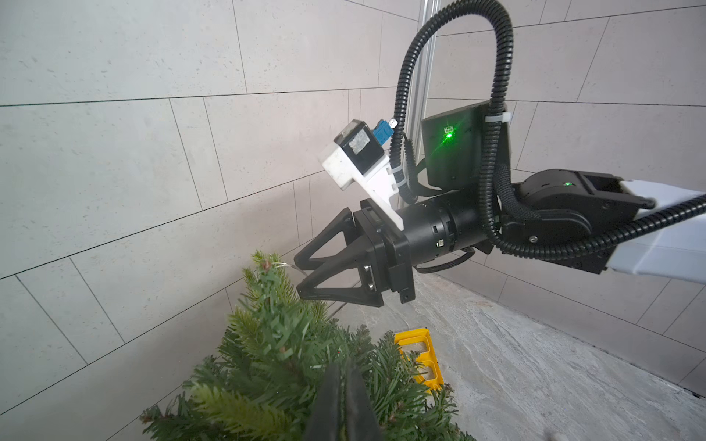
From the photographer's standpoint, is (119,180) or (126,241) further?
(126,241)

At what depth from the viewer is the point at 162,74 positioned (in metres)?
0.270

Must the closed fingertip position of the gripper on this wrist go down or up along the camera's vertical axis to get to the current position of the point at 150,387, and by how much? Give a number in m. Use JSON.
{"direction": "down", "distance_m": 0.175}

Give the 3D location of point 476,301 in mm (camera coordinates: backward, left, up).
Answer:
(-626, -339, -171)

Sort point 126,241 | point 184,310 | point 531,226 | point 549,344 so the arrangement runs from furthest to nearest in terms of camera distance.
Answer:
1. point 549,344
2. point 184,310
3. point 126,241
4. point 531,226

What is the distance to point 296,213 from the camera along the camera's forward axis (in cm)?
47.2

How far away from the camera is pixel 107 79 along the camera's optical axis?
0.243m

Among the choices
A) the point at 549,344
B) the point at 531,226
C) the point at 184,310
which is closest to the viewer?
the point at 531,226

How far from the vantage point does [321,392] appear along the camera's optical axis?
0.251ft

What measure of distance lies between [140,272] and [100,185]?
0.362 feet

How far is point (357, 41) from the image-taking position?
443 millimetres

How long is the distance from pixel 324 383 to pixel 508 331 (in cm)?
63.0

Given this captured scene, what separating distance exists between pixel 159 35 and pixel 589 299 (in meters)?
0.882

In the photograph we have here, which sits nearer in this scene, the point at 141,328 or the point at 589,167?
the point at 141,328

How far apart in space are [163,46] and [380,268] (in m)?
0.316

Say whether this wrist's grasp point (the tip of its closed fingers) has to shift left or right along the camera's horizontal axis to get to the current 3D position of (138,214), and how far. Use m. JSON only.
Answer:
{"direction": "left", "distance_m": 0.247}

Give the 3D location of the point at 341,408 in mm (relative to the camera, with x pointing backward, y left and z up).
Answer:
(-74, 0, -50)

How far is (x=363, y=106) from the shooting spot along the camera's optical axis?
50.5cm

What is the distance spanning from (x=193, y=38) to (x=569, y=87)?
24.88 inches

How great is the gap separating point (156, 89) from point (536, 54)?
64.7 centimetres

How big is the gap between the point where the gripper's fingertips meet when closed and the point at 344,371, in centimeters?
3.1

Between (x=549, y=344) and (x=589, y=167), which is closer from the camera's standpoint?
(x=589, y=167)

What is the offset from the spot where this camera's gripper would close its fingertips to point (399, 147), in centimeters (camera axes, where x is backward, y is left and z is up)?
(-12.5, -5.0, 12.0)

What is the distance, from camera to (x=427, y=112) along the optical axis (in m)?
0.646

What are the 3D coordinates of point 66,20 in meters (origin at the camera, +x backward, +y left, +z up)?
(-0.214, 0.241, 0.172)

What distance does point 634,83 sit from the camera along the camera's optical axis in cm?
41.8

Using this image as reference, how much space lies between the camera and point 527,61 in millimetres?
495
